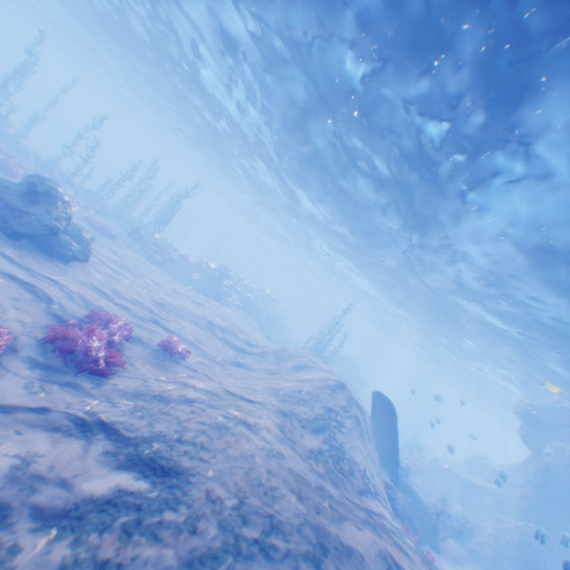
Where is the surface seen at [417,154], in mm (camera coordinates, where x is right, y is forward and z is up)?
(5598, 12062, 5522)

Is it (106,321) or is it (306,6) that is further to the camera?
(306,6)

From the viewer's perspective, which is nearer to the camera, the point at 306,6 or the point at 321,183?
the point at 306,6

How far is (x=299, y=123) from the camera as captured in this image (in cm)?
1606

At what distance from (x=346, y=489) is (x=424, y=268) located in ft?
57.1

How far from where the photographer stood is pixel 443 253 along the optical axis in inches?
674

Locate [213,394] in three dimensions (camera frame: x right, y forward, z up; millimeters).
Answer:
(-1908, 7586, -2928)

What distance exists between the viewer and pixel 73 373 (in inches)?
246

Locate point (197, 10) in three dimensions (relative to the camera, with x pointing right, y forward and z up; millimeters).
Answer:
(-4297, 13961, 13459)

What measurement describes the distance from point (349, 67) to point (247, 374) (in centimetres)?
1269

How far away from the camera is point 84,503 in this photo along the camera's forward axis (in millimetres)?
3588

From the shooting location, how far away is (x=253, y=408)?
8008mm

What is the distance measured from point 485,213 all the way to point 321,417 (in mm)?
10857

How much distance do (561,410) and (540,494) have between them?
19.7 ft

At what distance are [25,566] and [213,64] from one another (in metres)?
21.5

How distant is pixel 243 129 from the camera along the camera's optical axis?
71.8ft

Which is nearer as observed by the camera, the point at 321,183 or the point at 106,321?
the point at 106,321

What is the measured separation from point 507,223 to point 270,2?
1278 cm

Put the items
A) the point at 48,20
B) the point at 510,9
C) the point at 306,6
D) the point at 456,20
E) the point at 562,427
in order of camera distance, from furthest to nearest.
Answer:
the point at 48,20
the point at 562,427
the point at 306,6
the point at 456,20
the point at 510,9

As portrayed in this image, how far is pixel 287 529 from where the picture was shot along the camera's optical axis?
164 inches

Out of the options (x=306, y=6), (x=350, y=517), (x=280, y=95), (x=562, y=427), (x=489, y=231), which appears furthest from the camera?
(x=562, y=427)

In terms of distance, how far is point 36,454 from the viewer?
3965 millimetres

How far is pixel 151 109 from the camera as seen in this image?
3525 cm
